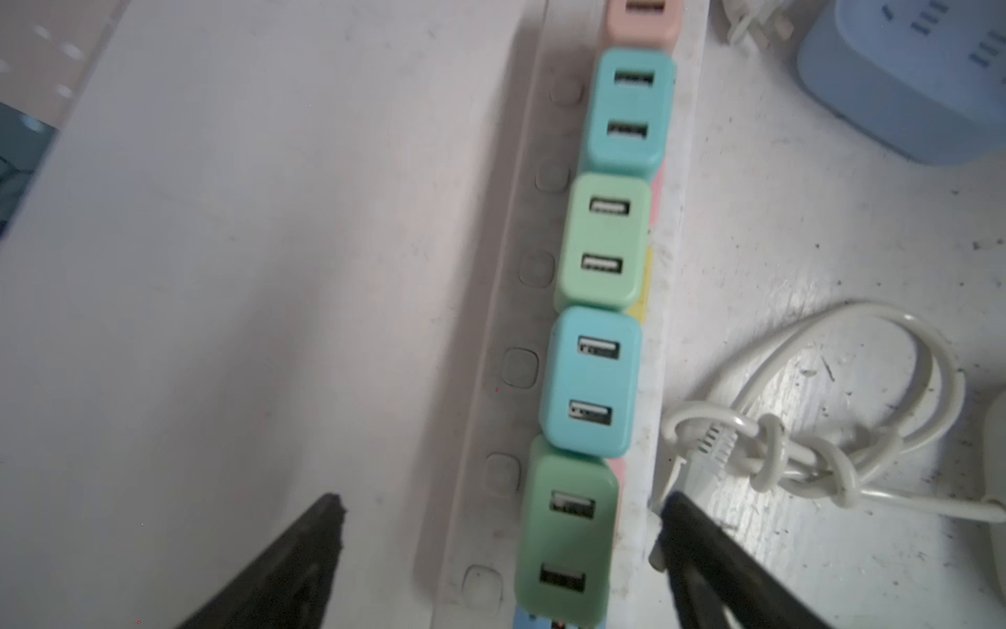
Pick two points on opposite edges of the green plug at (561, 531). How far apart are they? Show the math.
Physical size: about 2.5 cm
Edges: (521, 527), (613, 537)
Size in pixels = sqrt((613 - 521)^2 + (537 - 527)^2) = 93 px
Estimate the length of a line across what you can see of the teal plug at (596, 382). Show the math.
Physical size: about 2.7 cm
Edges: (545, 374), (637, 389)
Size in pixels = sqrt((637 - 545)^2 + (389 - 374)^2) = 93 px
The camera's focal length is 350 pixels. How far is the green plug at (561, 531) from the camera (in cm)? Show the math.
Distance from the camera = focal length * physical size / size in pixels = 350 * 2.5 / 93 = 9.4 cm
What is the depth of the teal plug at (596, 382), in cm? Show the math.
Distance from the camera = focal length * physical size / size in pixels = 350 * 2.7 / 93 = 10.2 cm
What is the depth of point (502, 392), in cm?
15.0
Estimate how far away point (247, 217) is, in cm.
22.0
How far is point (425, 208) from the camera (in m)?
0.204
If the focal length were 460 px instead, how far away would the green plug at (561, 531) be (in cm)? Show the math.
Distance from the camera = focal length * physical size / size in pixels = 460 * 2.5 / 93 = 12.4 cm
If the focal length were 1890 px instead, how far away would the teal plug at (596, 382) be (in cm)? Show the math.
Distance from the camera = focal length * physical size / size in pixels = 1890 * 2.7 / 93 = 54.9 cm
